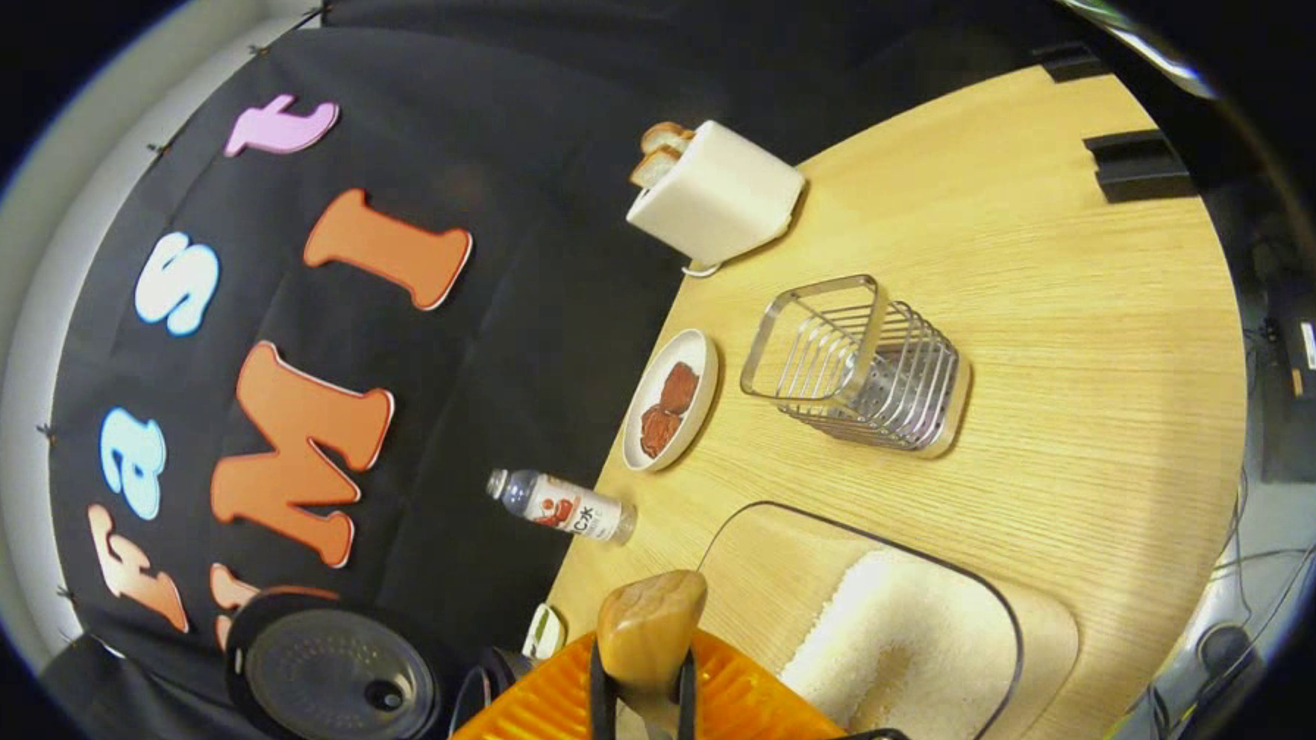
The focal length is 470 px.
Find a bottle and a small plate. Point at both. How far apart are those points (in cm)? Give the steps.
Bottle: at (545, 501), depth ≈ 54.8 cm
Small plate: at (688, 350), depth ≈ 63.9 cm
Offset in the image plane ≈ 28.5 cm
Depth offset = 63.9 - 54.8 = 9.1 cm
Straight-line distance = √(offset in the image plane² + depth offset²) = √(28.5² + 9.1²) = 29.9 cm
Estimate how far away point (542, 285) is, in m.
0.770
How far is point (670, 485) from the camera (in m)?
0.575
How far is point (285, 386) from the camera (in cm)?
63.4
